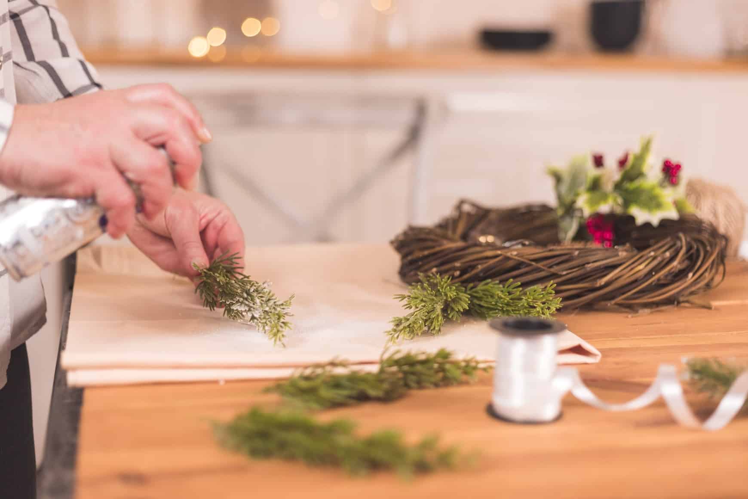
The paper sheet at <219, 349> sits 955 mm from the camera.
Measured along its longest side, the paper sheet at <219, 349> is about 435 mm.
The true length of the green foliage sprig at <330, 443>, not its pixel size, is 163 mm.
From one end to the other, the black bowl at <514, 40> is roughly 154 mm.
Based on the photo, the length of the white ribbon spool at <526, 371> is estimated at 73 mm.
